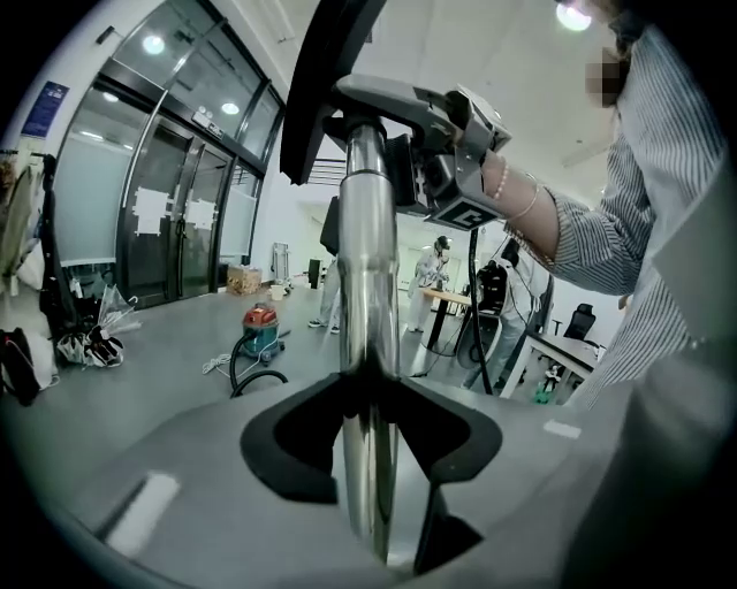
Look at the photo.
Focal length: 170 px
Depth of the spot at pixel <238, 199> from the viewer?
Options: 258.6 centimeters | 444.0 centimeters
258.6 centimeters
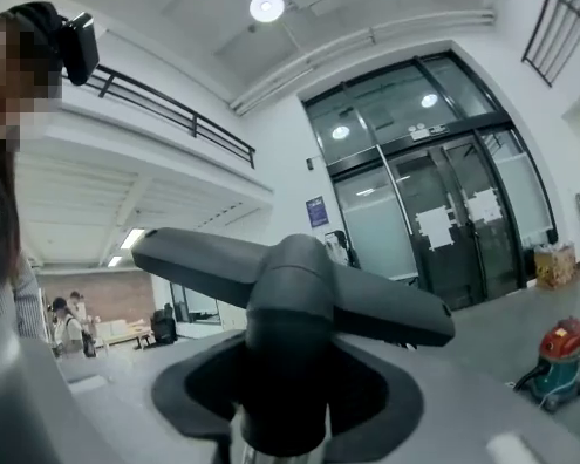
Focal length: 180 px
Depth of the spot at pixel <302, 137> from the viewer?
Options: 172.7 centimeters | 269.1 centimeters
269.1 centimeters
